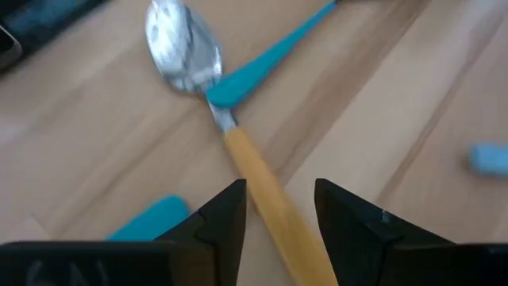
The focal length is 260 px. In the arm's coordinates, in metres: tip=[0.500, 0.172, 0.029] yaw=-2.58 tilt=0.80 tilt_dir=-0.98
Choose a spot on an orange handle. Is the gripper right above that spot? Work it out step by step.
Orange handle: at (300, 246)
Going straight down, the gripper lands at: (278, 197)
Offset right in the image ≈ 0.009 m
Offset up in the image ≈ -0.022 m
Image right, in the arm's axes = (cos(yaw), sin(yaw)) = (cos(-2.58), sin(-2.58)) = (-0.846, -0.533)
Image up, in the arm's axes = (-sin(yaw), cos(yaw)) = (0.533, -0.846)
Move = offset right · image right + offset up · image up = 0.009 · (-0.846, -0.533) + (-0.022) · (0.533, -0.846) = (-0.019, 0.014) m
New position = tip + move = (0.500, 0.172) + (-0.019, 0.014) = (0.481, 0.186) m
Length of the move = √((-0.019)² + 0.014²) = 0.024 m
Lined up (within 0.02 m)? 0.024 ≥ 0.02, so no
